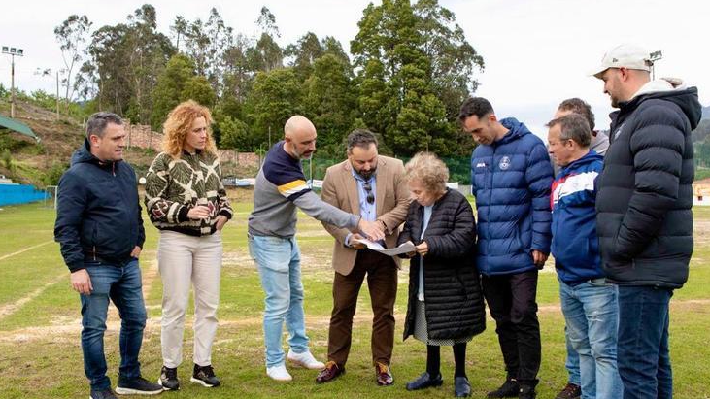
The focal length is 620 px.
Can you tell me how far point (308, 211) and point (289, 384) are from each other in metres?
1.35

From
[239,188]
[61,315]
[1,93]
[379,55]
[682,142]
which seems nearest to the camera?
[682,142]

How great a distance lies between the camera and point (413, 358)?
17.8 feet

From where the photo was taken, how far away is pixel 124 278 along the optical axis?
14.6 feet

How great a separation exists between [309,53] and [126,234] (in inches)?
2957

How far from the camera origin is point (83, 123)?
2693 inches

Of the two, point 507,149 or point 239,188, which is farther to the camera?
point 239,188

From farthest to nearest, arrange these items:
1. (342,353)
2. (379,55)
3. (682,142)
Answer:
(379,55), (342,353), (682,142)

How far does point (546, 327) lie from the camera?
21.6 ft

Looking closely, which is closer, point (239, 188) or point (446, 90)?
point (239, 188)

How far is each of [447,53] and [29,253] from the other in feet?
169

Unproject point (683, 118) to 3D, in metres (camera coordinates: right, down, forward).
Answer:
(1.56, -0.38, 2.94)

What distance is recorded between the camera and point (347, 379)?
190 inches

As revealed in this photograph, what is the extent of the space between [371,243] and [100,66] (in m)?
78.0

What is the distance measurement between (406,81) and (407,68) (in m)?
1.11

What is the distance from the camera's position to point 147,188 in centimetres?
450

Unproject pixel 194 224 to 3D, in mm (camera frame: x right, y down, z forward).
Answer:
(-1162, 183, 4459)

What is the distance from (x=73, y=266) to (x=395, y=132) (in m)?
51.2

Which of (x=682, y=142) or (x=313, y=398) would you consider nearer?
(x=682, y=142)

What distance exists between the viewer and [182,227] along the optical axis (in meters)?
4.47

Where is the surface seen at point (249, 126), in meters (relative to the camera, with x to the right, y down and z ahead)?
(-10.72, -7.37, 62.50)

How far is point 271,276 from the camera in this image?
485cm

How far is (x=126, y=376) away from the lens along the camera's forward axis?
4.50 metres
